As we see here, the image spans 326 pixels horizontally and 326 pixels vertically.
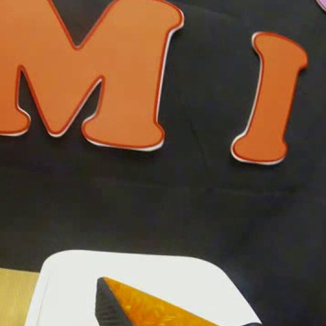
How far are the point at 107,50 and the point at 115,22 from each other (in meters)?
0.056

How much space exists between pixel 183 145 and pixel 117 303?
448 millimetres

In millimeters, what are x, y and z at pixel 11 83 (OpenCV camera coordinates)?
(-233, -148, 408)

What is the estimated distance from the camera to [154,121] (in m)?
0.516

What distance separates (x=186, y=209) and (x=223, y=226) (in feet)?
0.410

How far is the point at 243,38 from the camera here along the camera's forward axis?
0.511 m

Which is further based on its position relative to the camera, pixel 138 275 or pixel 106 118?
pixel 106 118

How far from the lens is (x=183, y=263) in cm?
33.9

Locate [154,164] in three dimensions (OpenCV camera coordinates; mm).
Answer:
(-15, 4, 553)

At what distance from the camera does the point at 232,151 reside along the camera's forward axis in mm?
594

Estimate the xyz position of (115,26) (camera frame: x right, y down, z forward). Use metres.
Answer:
(-0.055, -0.244, 0.427)

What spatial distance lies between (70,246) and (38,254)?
0.077 metres

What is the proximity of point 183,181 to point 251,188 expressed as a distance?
0.180 metres

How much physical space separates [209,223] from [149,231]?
14.4cm

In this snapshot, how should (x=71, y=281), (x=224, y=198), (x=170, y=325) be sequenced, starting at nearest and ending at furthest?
(x=170, y=325)
(x=71, y=281)
(x=224, y=198)

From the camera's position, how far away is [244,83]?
546 millimetres

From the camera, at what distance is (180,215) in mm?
622

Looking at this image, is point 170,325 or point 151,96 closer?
point 170,325

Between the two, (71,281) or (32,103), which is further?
(32,103)

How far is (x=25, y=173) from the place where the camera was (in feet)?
1.581

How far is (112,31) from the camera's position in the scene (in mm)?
428

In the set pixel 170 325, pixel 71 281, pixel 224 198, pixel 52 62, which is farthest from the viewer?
pixel 224 198

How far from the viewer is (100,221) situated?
1.875 feet
